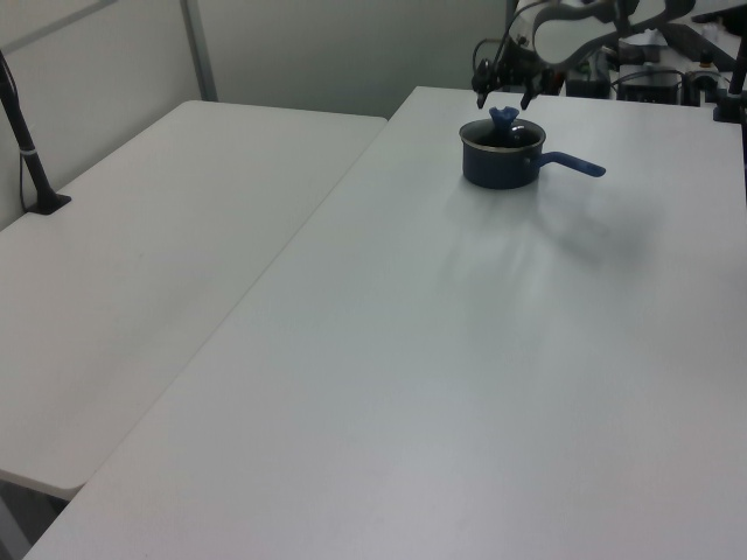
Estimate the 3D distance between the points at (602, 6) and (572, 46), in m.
0.073
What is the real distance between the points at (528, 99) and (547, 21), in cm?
30.8
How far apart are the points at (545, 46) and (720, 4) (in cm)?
24.9
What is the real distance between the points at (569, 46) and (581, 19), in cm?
4.3
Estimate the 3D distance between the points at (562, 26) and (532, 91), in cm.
29.8
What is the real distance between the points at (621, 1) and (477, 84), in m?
0.365
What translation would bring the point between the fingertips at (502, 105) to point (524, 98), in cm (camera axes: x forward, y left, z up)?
-0.2, -4.4, 1.3
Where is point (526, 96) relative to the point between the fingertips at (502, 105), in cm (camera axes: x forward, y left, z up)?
-1.3, -4.6, 1.5
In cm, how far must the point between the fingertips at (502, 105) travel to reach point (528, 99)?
5.1
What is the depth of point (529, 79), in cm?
134.2
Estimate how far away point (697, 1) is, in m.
0.971
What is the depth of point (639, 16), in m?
1.011
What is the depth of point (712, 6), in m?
0.977
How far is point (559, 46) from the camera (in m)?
1.097
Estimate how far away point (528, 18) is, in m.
1.212
